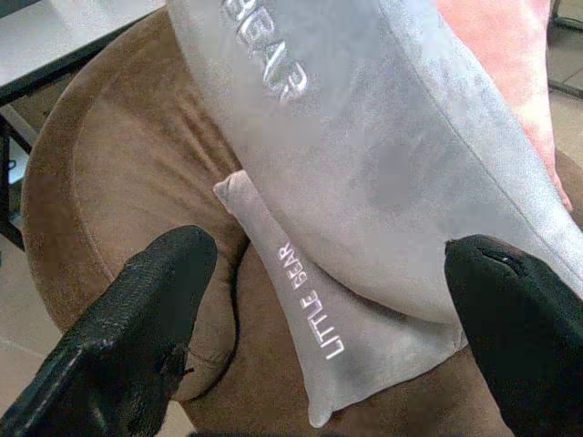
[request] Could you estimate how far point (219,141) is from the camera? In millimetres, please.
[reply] Depth: 624 millimetres.
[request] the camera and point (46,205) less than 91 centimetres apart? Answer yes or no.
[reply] Yes
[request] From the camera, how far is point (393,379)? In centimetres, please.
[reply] Roughly 38.8 centimetres from the viewpoint.
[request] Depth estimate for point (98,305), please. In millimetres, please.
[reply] Somewhere near 64 millimetres.
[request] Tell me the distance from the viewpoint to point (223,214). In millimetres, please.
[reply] It's 639 millimetres away.
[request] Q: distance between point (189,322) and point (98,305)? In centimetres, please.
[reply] The distance is about 2.7 centimetres.
